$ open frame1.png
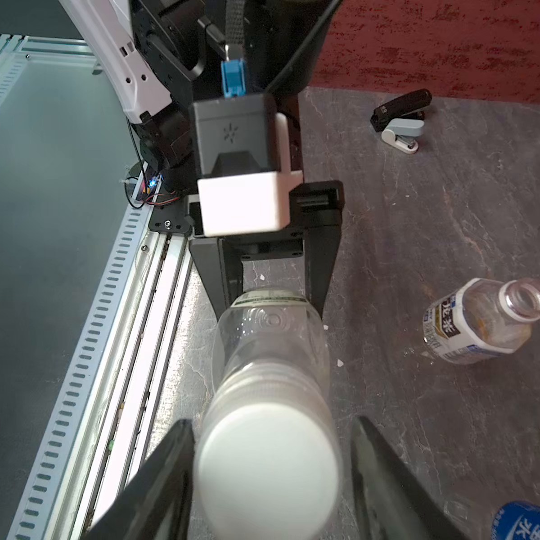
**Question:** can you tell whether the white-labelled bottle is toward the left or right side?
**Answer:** right

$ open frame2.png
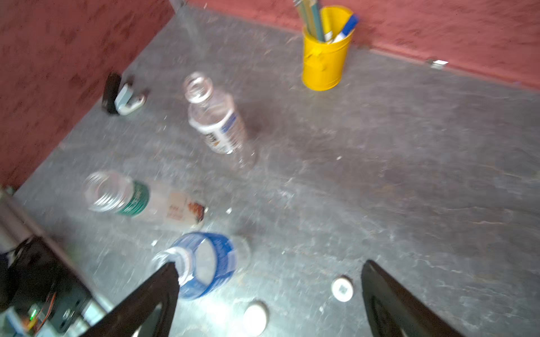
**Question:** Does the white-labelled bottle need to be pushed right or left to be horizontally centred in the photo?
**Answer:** right

